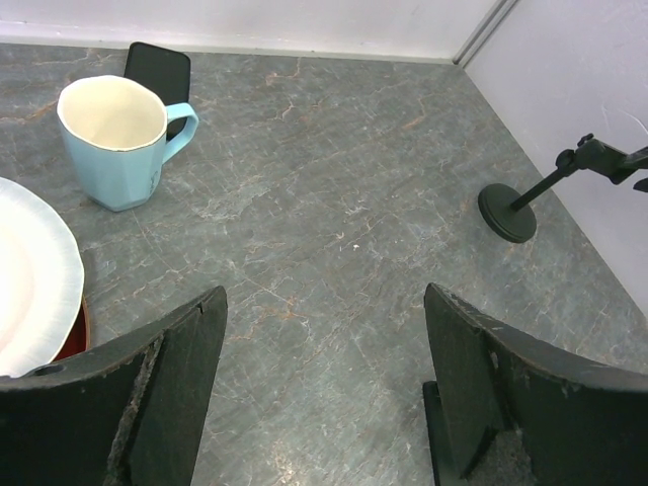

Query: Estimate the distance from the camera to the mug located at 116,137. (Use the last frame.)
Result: 0.381 m
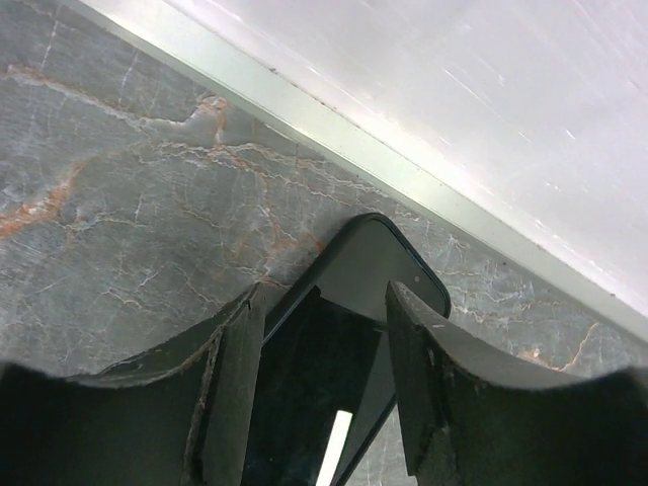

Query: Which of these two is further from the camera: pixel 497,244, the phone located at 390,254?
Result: Pixel 497,244
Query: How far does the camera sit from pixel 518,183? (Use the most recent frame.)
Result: 0.227 m
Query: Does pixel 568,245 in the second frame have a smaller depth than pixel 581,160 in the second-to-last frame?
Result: Yes
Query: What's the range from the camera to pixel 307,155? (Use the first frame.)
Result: 0.552 m
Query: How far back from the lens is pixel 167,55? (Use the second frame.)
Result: 0.160 m
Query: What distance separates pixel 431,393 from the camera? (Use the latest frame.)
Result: 0.082 m
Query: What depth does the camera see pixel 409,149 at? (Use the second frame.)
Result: 0.223 m
